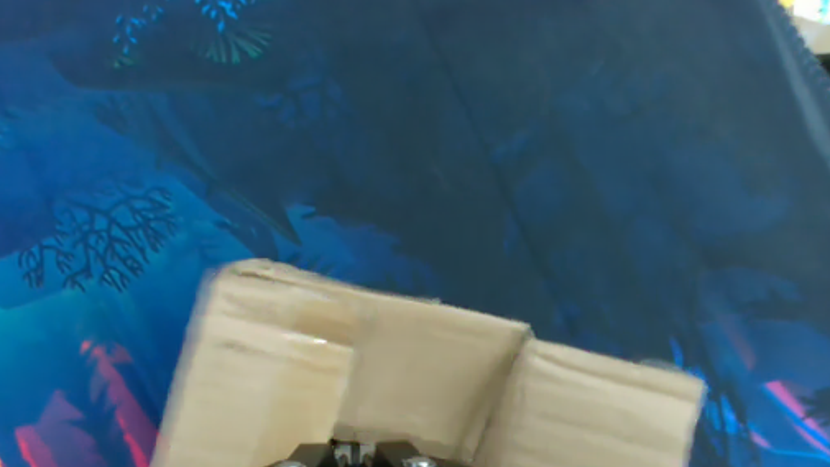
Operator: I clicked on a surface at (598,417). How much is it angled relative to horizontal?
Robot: About 14°
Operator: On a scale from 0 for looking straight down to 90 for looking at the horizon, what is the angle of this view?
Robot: About 17°
